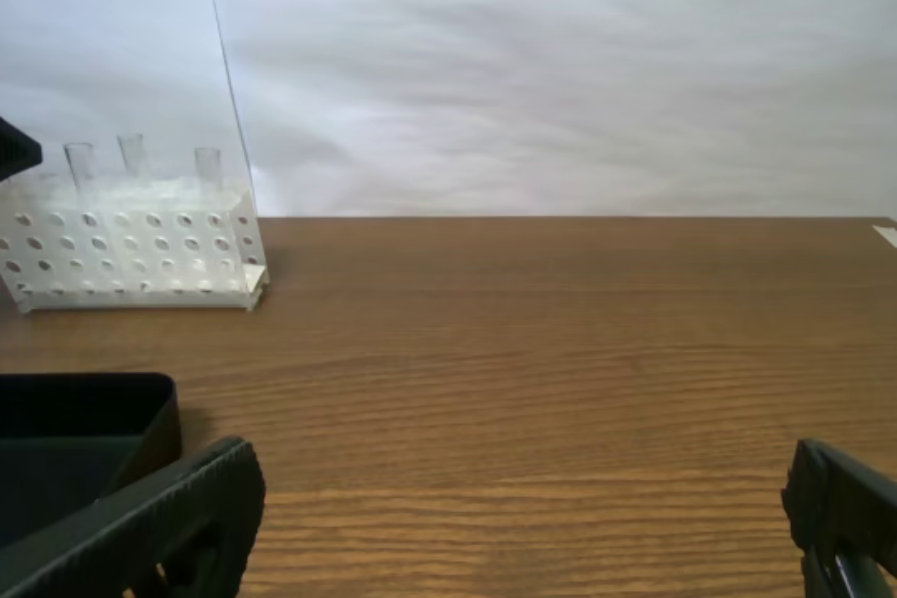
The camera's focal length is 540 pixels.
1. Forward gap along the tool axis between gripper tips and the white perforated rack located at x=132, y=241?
Approx. 27.9cm
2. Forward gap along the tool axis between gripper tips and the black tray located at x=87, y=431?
Approx. 13.7cm
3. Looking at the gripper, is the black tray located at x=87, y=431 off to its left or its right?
Left
